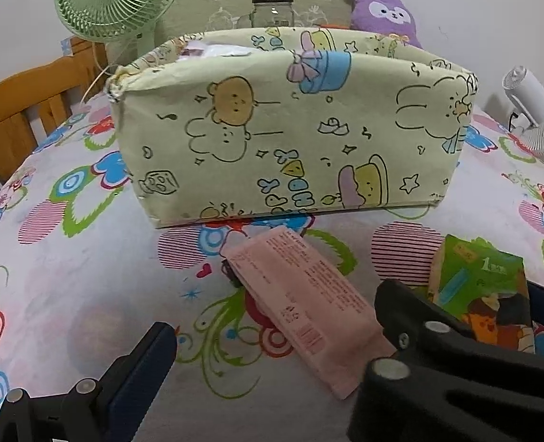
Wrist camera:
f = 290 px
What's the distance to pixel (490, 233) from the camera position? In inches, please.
I'd estimate 6.4 in.
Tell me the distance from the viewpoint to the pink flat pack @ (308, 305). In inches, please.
4.9 in, roughly.
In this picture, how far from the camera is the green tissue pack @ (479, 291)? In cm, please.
Approximately 10.6 cm.
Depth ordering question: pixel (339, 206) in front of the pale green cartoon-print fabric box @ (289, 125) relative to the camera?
No.
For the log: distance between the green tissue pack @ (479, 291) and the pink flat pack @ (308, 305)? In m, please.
About 0.081 m, straight-line.
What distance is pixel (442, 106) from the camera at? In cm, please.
Close to 12.8 cm.
